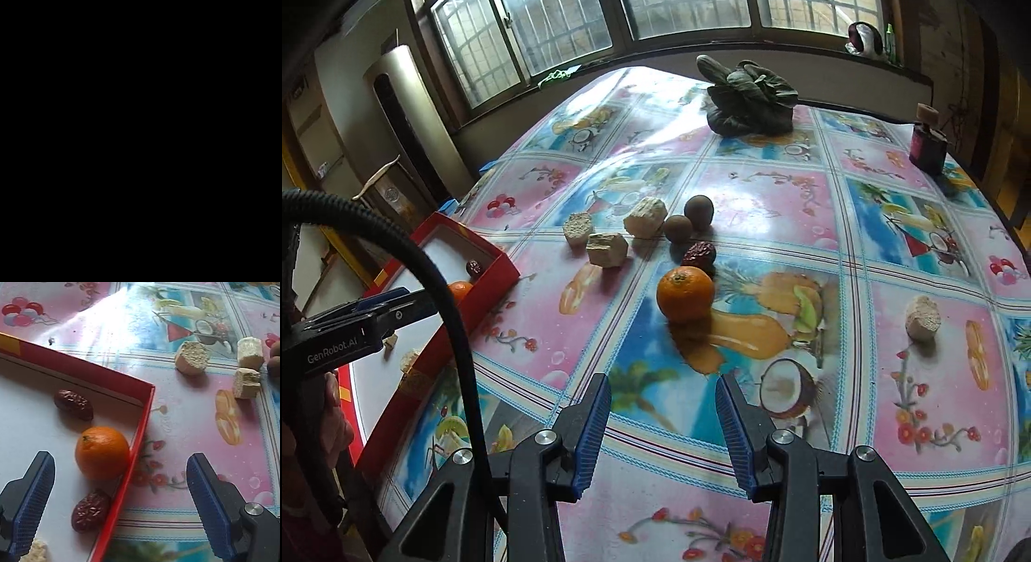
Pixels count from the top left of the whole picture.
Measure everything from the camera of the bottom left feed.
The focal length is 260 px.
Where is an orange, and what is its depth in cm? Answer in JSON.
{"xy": [102, 452], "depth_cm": 14.6}
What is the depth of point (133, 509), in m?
0.160
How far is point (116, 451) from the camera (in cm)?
14.8
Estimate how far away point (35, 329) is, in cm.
25.4
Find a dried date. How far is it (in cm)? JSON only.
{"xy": [73, 405], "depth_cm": 18.1}
